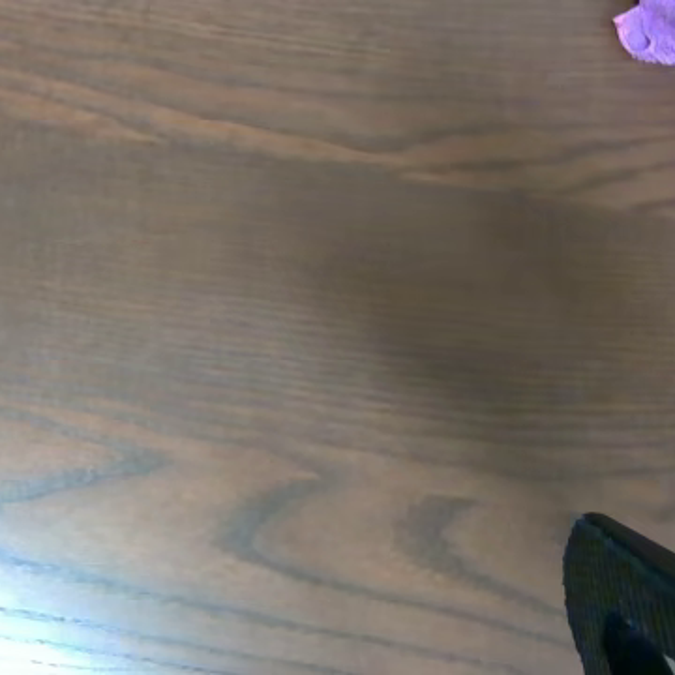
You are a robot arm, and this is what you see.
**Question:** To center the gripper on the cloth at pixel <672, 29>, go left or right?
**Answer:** Right.

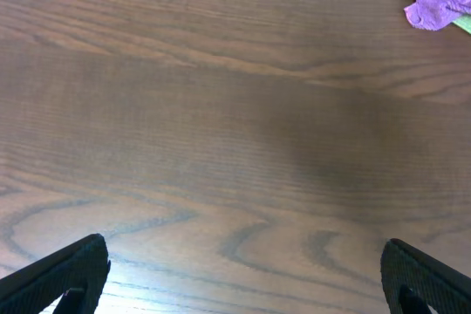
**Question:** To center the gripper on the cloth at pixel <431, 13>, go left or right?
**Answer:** Right.

